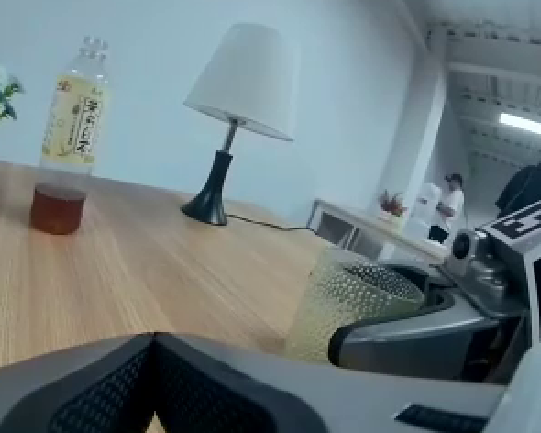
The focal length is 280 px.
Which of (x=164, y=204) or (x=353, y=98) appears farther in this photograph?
(x=353, y=98)

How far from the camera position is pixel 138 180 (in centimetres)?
99.5

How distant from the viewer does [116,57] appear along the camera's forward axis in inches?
29.28

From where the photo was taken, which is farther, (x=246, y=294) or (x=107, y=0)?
(x=107, y=0)

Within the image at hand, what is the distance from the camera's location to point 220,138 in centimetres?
118.5

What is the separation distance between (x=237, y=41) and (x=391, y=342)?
1.316 feet

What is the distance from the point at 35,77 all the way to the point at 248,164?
1.00 m

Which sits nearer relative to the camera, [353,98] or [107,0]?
[107,0]

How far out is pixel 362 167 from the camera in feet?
7.27

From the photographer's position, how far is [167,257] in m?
0.28

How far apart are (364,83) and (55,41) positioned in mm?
1804

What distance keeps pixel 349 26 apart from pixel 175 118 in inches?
48.78

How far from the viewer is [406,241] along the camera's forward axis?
157.8 centimetres

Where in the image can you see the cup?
[347, 301]

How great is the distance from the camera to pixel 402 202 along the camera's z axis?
257.4 centimetres

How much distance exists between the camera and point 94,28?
0.65 meters

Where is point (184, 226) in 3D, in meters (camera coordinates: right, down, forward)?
(-0.125, 0.017, 0.396)

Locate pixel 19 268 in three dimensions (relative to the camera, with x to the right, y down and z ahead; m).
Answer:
(-0.171, 0.044, 0.139)
